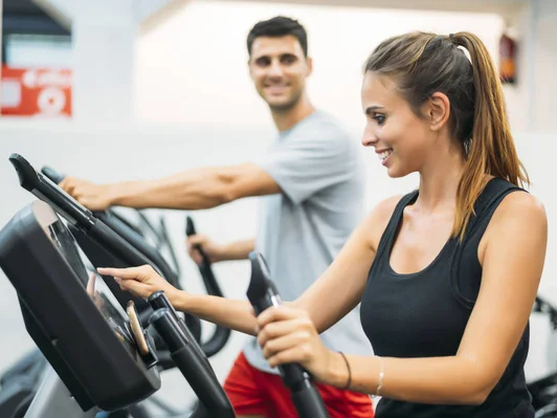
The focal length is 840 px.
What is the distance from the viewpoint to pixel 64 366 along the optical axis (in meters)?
1.15

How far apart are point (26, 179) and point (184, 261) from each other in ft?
9.78

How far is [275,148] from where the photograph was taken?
2.40 m

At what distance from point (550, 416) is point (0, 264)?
309cm

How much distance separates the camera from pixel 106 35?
448 cm

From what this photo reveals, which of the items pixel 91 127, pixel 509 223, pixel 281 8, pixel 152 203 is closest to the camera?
pixel 509 223

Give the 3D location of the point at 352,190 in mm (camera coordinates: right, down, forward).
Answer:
(204, -52, 2313)

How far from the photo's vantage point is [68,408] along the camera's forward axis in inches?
51.9

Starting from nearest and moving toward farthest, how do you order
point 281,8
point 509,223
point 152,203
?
point 509,223
point 152,203
point 281,8

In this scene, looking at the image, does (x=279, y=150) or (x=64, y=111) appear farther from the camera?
(x=64, y=111)

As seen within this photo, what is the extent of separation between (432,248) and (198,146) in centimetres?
306

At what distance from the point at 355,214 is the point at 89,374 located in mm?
1380

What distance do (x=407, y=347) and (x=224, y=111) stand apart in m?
5.04

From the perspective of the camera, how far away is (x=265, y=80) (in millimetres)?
2457

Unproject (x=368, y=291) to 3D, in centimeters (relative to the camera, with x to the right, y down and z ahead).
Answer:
(16, 15, 148)

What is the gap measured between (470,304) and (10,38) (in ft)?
24.7

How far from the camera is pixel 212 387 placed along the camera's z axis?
1128mm

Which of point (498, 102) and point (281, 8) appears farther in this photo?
point (281, 8)

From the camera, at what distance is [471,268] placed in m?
1.32

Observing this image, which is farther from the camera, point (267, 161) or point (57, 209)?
point (267, 161)

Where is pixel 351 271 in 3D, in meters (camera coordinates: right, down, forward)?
(0.14, 0.12, 1.60)

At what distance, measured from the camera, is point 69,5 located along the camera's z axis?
14.6ft

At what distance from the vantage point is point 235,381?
2293 millimetres
